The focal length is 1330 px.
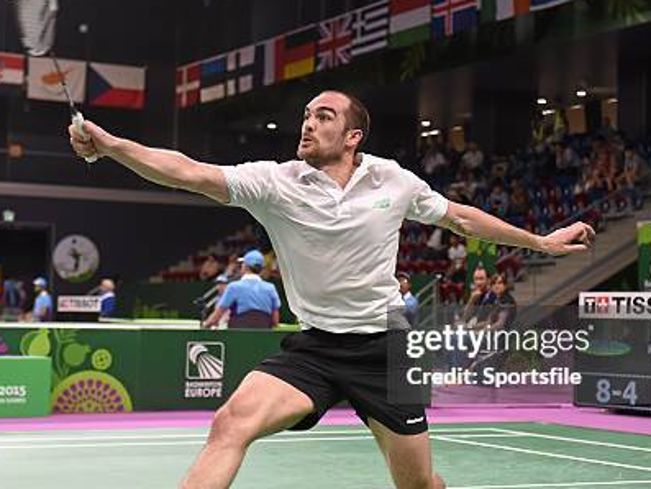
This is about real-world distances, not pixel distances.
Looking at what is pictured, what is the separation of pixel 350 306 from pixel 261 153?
30.2m

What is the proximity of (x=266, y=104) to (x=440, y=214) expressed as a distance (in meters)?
26.1

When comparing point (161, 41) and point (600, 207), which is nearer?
point (600, 207)

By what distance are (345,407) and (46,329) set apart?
376 centimetres

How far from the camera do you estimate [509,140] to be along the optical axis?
29976 mm

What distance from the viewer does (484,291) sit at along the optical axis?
17929 mm

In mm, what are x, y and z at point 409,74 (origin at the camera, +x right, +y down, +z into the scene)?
(1666, -3383, 26463)

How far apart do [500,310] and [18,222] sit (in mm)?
18442

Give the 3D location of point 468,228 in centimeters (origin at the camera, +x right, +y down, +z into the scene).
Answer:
(60, -7, 555)

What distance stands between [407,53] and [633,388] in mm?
13038

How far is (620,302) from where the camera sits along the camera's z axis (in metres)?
14.8

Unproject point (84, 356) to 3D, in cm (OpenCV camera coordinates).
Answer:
(-257, 120, 1408)

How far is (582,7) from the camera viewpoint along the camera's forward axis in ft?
73.4

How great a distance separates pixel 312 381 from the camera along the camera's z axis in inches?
201

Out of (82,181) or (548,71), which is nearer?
(548,71)

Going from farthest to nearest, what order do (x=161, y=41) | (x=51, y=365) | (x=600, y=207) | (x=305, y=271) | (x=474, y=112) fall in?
1. (x=161, y=41)
2. (x=474, y=112)
3. (x=600, y=207)
4. (x=51, y=365)
5. (x=305, y=271)

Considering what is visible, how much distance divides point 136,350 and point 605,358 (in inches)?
208

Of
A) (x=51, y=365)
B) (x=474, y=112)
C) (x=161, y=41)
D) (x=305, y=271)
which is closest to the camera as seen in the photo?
(x=305, y=271)

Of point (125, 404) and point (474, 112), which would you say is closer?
point (125, 404)

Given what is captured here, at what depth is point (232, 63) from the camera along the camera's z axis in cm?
3262

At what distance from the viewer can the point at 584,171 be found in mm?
25340

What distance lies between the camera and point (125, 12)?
37.1 meters

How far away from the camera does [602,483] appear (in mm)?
8171
